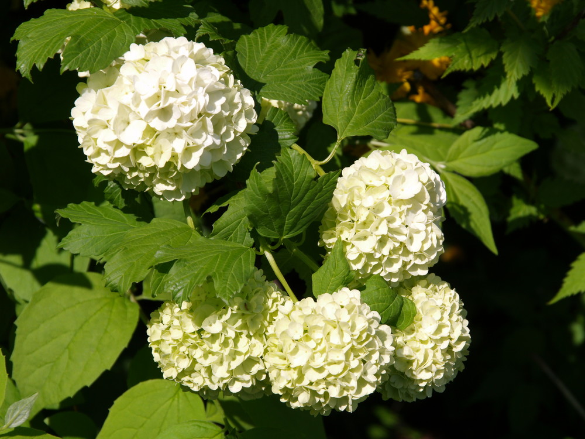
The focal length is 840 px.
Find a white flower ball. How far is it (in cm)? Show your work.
Location: (164, 117)
Edge pixels: (73, 123), (255, 114)
Span in the image = √((255 - 73)² + (123 - 114)²) = 182 px
Actual span ≈ 7.8 cm
Depth = focal length · actual span / span in the image = 840 · 7.8 / 182 = 36.0 cm
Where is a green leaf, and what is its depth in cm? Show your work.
Location: (70, 337)
Edge pixels: (22, 392), (109, 290)
Span in the image = √((109 - 22)² + (392 - 290)²) = 134 px
Actual span ≈ 7.0 cm
Depth = focal length · actual span / span in the image = 840 · 7.0 / 134 = 43.9 cm
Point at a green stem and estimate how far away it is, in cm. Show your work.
Location: (277, 270)
Edge pixels: (260, 241), (295, 301)
Span in the image = √((295 - 260)² + (301 - 241)²) = 69 px
Actual span ≈ 3.2 cm
Depth = focal length · actual span / span in the image = 840 · 3.2 / 69 = 39.0 cm
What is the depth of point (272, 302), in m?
0.369
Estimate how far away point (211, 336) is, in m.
0.366
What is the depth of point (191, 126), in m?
0.351
